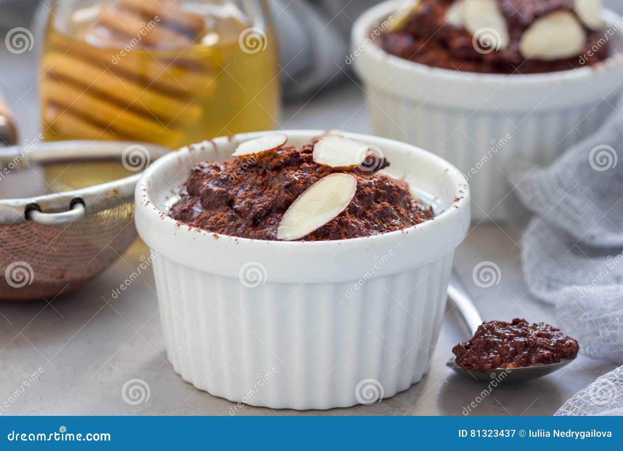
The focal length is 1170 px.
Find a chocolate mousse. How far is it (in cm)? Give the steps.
Location: (298, 178)
Edge pixels: (180, 191), (429, 206)
Size in the image = sqrt((429 - 180)^2 + (206 - 191)^2) = 249 px
Actual size ≈ 6.4 cm
Depth = focal length * actual size / size in the image = 1170 * 6.4 / 249 = 30.1 cm
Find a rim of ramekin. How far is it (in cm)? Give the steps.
Location: (302, 135)
Edge pixels: (138, 184), (469, 192)
Size in the image = sqrt((469 - 138)^2 + (192 - 184)^2) = 331 px
Actual size ≈ 8.9 cm
Depth = focal length * actual size / size in the image = 1170 * 8.9 / 331 = 31.5 cm
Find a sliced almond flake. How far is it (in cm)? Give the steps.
Location: (317, 206)
Edge pixels: (277, 237), (354, 177)
Size in the image = sqrt((354 - 277)^2 + (237 - 177)^2) = 98 px
Actual size ≈ 2.4 cm
Depth = focal length * actual size / size in the image = 1170 * 2.4 / 98 = 28.7 cm
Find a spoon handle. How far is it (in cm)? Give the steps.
Location: (463, 304)
Edge pixels: (450, 276), (475, 331)
Size in the image = sqrt((475 - 450)^2 + (331 - 276)^2) = 60 px
Actual size ≈ 1.8 cm
Depth = focal length * actual size / size in the image = 1170 * 1.8 / 60 = 35.1 cm
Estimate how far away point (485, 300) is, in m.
0.351
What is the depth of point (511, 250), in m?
0.383
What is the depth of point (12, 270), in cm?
32.7
